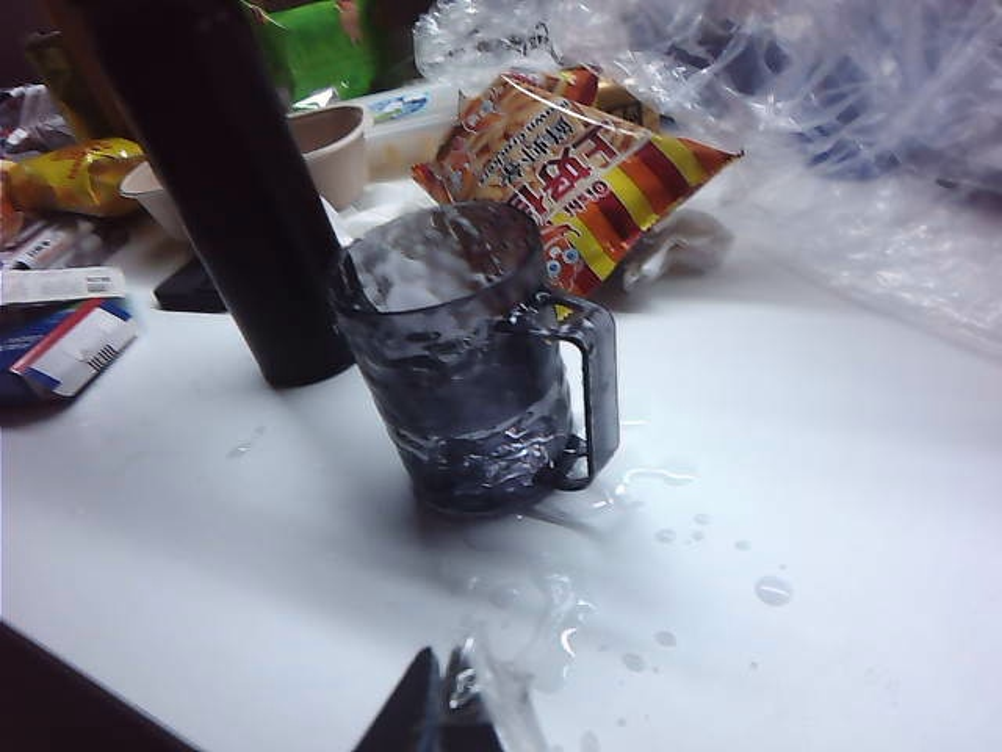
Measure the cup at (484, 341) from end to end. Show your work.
Physical size ≈ 11.7 cm
Opposite edges: (425, 211), (551, 489)
Size in the image = √((551 - 425)² + (489 - 211)²) = 305 px
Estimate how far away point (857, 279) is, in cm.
34.0
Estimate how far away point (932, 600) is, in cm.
21.2
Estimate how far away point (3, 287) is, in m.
0.463
